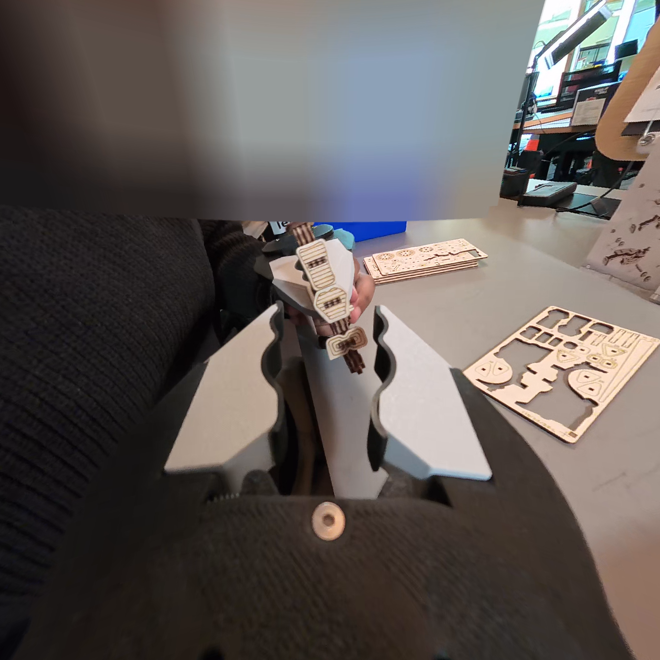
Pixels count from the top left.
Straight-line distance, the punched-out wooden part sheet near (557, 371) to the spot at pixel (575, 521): two hundred fifty-one millimetres.
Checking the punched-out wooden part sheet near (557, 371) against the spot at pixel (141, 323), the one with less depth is the spot at pixel (141, 323).
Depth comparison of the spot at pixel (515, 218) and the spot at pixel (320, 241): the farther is the spot at pixel (515, 218).
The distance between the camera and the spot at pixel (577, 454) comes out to one hundred ninety-three millimetres.
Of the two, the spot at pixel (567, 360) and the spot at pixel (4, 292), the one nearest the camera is the spot at pixel (4, 292).
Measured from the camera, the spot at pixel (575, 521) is fifty-four millimetres away.
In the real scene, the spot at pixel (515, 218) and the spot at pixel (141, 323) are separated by six hundred eighty-four millimetres, point to point.
